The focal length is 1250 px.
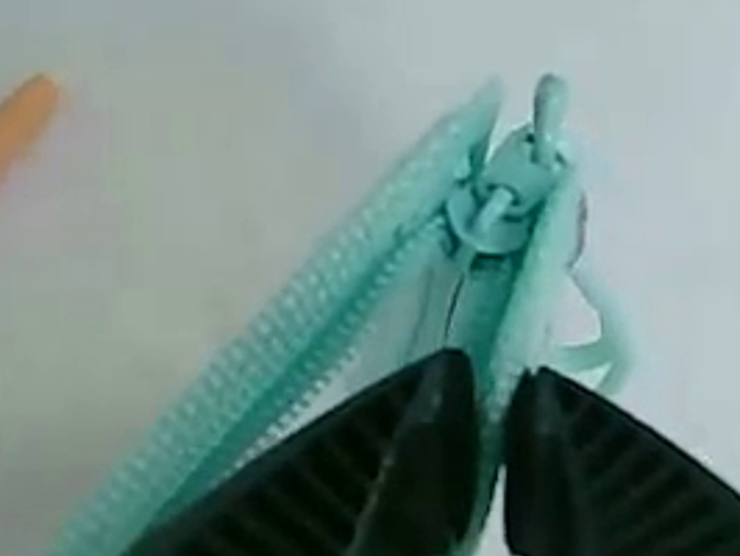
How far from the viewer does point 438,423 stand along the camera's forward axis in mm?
129

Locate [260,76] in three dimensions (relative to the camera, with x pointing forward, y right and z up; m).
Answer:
(0.323, -0.028, 0.051)

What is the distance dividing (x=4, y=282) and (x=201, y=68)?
0.070 meters

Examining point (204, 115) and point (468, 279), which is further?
point (204, 115)

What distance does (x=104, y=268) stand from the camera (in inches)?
12.43

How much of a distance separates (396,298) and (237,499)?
48 mm

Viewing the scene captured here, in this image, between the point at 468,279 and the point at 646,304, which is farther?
the point at 646,304

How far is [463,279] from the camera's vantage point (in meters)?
0.157

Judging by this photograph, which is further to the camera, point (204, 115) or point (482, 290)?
point (204, 115)

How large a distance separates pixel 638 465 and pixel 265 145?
0.709ft

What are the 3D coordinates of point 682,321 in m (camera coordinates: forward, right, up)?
(0.317, 0.080, -0.011)

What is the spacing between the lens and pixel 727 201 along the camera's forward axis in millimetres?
320

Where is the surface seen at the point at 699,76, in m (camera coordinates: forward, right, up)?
(0.324, 0.087, 0.054)

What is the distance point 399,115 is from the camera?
0.322 m

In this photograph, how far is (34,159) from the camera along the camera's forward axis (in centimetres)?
31.8

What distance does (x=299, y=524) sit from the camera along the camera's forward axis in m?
0.110

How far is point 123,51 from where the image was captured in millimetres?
322

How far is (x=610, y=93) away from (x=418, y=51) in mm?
52

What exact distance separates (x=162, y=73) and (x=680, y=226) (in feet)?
0.451

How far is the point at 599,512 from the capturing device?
110 mm

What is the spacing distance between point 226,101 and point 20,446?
0.313 ft
